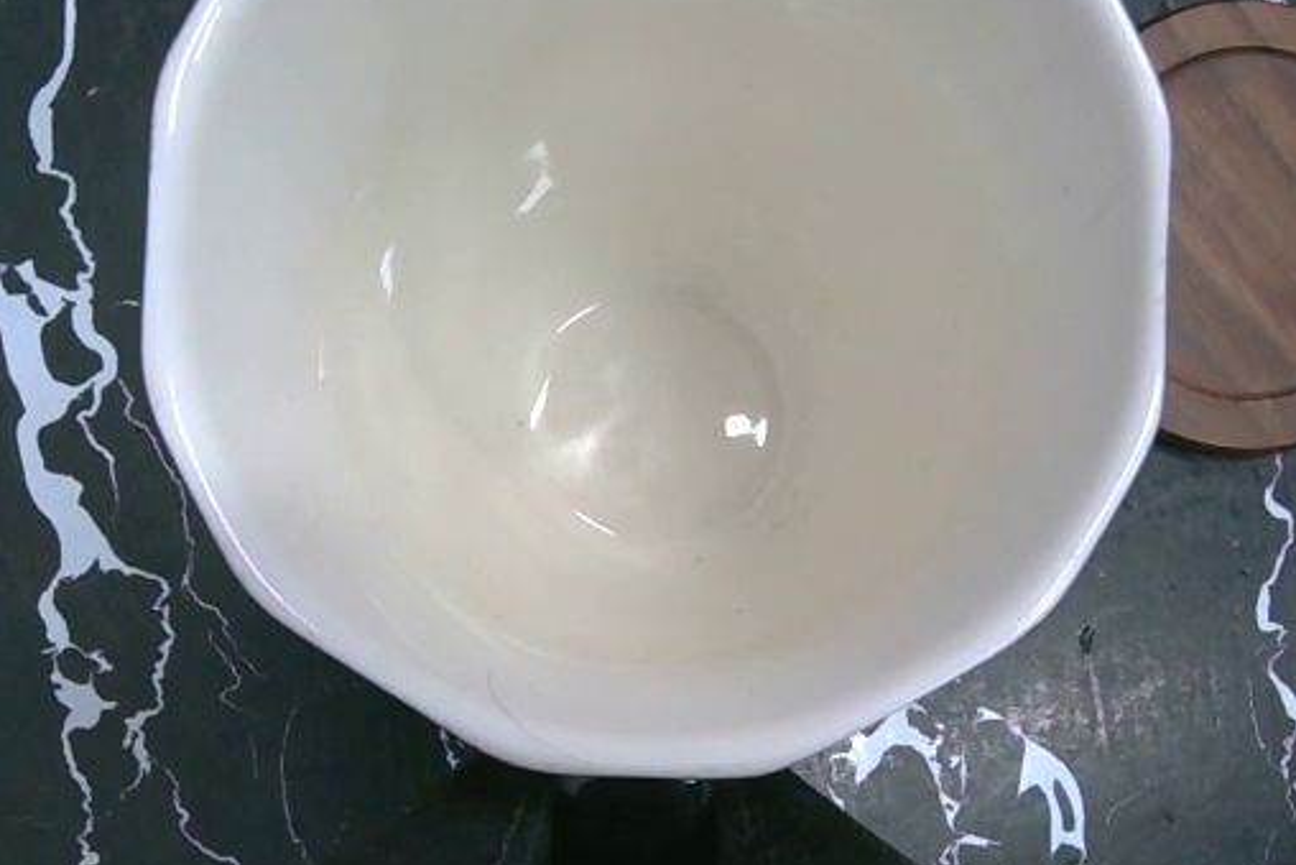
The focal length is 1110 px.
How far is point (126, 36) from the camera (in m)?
0.20
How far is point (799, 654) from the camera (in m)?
0.10
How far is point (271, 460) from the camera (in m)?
0.10
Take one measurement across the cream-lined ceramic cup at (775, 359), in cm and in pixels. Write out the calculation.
Actual span: about 8.0 cm
Edge pixels: (146, 359), (1159, 359)
Span in the image = 1159 - 146 = 1013 px
